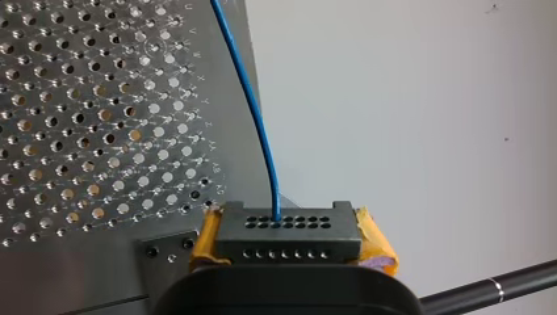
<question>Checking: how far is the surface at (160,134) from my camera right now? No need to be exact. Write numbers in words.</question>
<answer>Thirty-four centimetres</answer>
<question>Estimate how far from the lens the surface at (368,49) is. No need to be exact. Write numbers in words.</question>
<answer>Forty-one centimetres</answer>
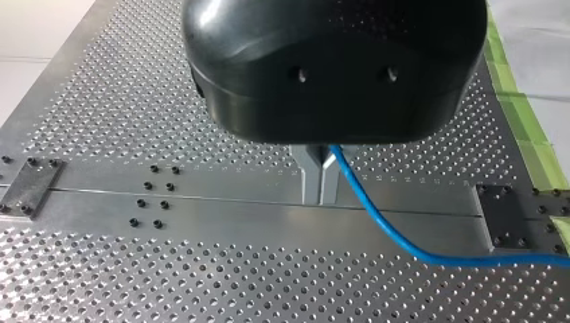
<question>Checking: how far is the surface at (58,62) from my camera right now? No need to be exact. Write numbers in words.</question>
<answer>Seventy-three centimetres</answer>
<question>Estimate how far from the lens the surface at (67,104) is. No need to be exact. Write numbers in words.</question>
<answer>Sixty-six centimetres</answer>
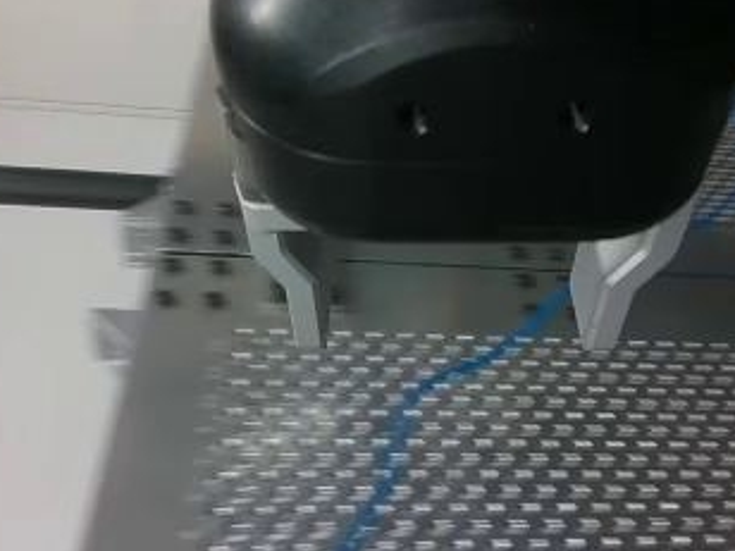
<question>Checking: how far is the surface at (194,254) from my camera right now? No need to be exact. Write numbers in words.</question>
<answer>Forty-nine centimetres</answer>
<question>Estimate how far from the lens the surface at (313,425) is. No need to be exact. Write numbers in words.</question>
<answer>Forty-one centimetres</answer>
